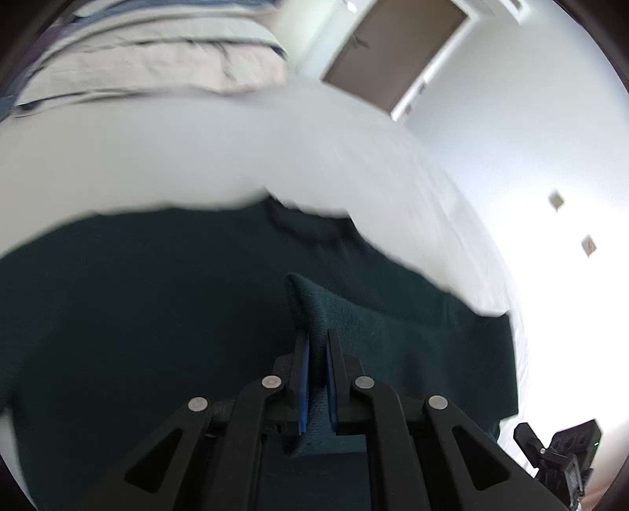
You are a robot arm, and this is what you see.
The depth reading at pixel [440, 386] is 7.5 in.
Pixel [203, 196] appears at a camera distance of 8.2 in.
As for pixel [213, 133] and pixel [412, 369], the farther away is pixel [213, 133].
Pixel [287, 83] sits 23.2 in from the camera.
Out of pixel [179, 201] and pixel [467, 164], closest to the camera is pixel [179, 201].
